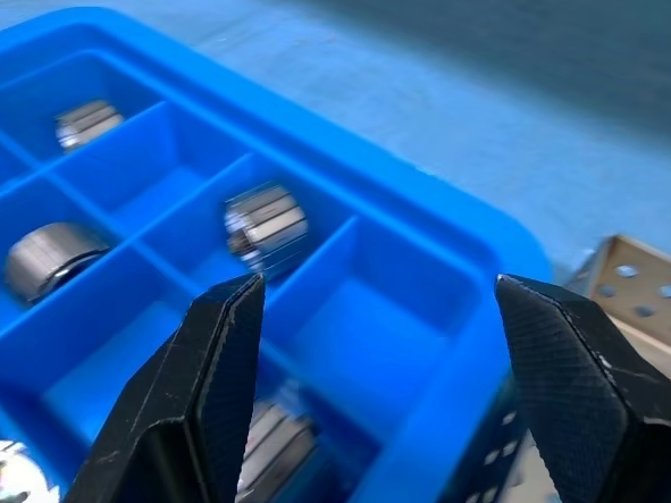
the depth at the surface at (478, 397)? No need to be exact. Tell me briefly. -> From the lens, the surface at (478, 397) is about 11 centimeters away.
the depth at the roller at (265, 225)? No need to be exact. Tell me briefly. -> From the lens, the roller at (265, 225) is about 15 centimeters away.
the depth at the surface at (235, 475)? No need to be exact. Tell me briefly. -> From the lens, the surface at (235, 475) is about 7 centimeters away.
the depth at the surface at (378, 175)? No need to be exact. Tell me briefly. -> From the lens, the surface at (378, 175) is about 14 centimeters away.
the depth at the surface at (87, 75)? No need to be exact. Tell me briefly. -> From the lens, the surface at (87, 75) is about 19 centimeters away.
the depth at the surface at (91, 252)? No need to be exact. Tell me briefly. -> From the lens, the surface at (91, 252) is about 14 centimeters away.
